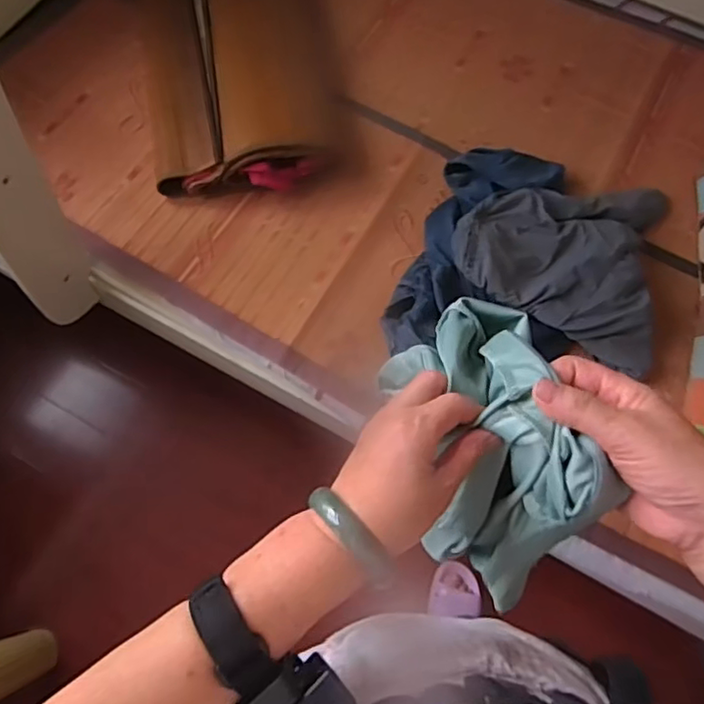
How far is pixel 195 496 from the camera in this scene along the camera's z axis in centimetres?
131.4

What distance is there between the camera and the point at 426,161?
4.048 ft

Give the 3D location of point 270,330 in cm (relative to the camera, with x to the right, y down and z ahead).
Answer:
(-14.9, -4.1, 107.1)

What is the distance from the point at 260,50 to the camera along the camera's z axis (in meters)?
1.189

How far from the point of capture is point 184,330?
110.0 centimetres

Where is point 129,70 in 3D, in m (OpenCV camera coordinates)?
(-0.500, -0.633, 1.259)

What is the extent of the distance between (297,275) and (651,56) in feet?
3.300

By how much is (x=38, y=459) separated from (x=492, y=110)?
1.376 meters

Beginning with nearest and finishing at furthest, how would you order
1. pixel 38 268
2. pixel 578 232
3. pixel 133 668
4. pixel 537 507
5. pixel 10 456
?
pixel 133 668
pixel 537 507
pixel 38 268
pixel 578 232
pixel 10 456

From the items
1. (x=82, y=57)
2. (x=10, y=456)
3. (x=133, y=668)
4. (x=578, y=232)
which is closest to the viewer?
(x=133, y=668)

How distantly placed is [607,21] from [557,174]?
546 millimetres

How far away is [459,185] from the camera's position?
1.156 m

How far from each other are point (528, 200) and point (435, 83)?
412mm

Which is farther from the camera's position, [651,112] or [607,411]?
[651,112]

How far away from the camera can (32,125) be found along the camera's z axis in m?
1.178

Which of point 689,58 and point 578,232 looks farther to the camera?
point 689,58

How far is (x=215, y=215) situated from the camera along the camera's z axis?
1.141 meters

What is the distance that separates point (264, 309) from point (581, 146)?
0.769 metres

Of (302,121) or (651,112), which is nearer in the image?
(302,121)

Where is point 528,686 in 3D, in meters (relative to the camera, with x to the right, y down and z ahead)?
(0.109, 0.207, 0.391)

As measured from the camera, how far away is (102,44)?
1258 mm

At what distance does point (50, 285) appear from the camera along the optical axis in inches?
40.21

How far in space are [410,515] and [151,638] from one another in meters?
0.156
